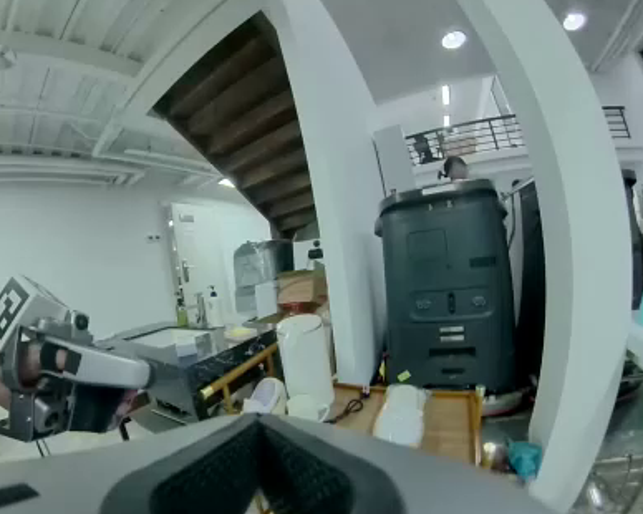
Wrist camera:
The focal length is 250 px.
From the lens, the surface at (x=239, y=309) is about 88 inches away.
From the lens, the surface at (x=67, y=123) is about 62 inches away.
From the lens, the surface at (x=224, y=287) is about 148 inches away.
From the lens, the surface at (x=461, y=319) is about 40 inches away.
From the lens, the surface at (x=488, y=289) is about 39 inches away.
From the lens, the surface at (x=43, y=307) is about 6 inches away.
